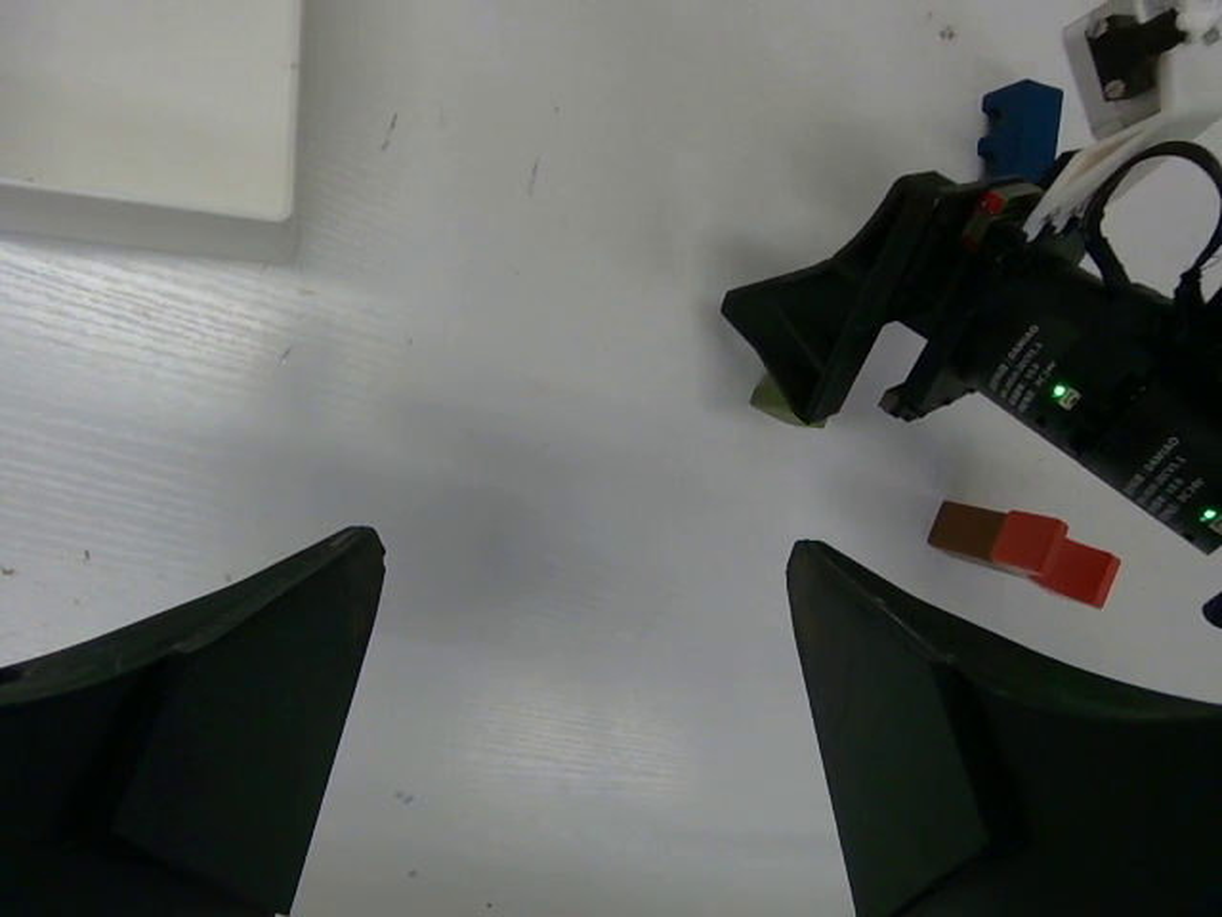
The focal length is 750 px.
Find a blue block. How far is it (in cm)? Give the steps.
Location: (1024, 109)
Edges: (992, 126), (1058, 135)
Size in the image = √((1058 − 992)² + (135 − 126)²) = 67 px
True size ≈ 3.5 cm
Distance = focal length × true size / size in the image = 750 × 3.5 / 67 = 39.2 cm
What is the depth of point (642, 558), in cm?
38.8
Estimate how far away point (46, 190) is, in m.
0.215
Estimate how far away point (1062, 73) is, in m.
0.459
